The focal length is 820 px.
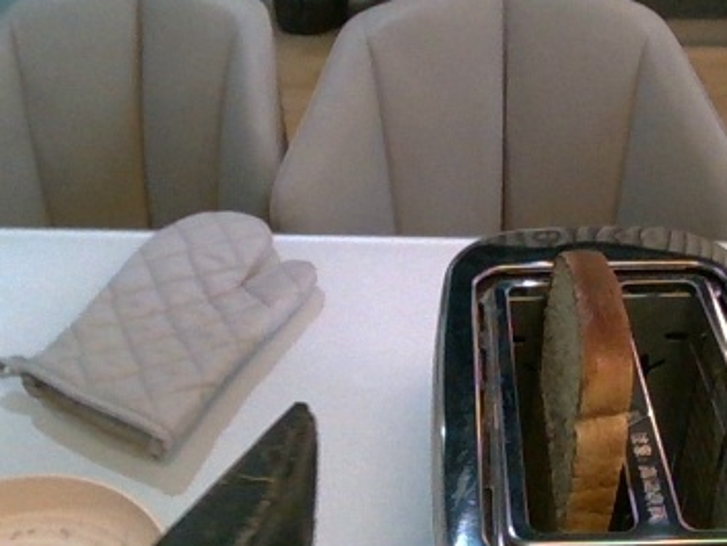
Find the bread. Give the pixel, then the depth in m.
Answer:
[585,390], 0.292 m

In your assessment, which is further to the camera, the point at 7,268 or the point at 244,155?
the point at 244,155

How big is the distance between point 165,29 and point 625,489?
833 millimetres

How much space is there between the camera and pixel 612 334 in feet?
0.967

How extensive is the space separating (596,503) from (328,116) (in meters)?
0.621

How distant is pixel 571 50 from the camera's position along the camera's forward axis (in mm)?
866

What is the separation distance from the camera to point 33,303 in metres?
0.738

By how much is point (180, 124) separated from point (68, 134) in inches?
5.77

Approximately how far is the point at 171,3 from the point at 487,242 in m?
0.680

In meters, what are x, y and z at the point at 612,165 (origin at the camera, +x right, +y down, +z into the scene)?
(0.275, -0.119, 0.880)

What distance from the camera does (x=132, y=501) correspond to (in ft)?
1.633

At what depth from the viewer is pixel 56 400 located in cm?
59.9

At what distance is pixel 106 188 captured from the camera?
1.058m

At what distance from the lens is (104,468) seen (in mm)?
572

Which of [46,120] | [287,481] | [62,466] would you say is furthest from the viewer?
[46,120]

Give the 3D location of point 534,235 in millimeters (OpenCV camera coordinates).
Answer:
(89, -19, 421)

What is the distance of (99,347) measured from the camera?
62.3cm

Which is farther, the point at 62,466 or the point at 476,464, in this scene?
the point at 62,466
